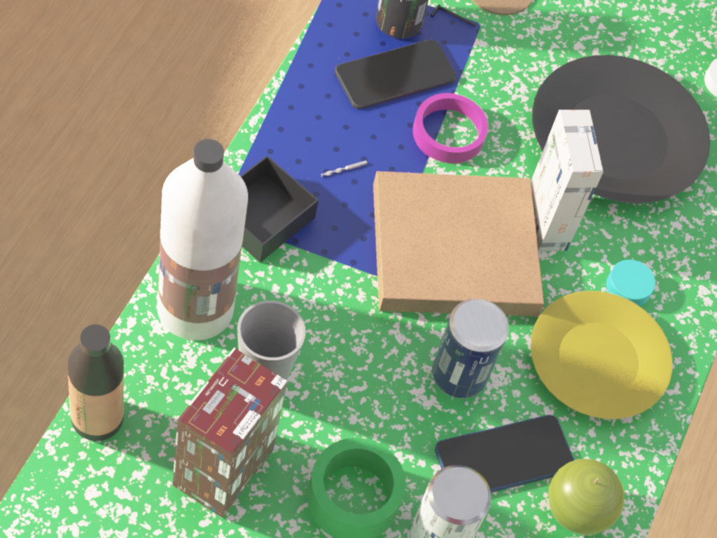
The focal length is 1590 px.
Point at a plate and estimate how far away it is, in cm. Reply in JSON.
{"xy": [630, 125], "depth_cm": 205.1}
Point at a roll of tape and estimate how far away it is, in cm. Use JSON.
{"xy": [367, 460], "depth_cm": 173.6}
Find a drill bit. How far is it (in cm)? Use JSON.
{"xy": [346, 167], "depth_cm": 195.7}
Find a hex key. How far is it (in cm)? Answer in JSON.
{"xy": [452, 14], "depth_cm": 210.9}
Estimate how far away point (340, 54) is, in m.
2.053
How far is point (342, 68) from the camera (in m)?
2.031
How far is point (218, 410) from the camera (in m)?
1.585
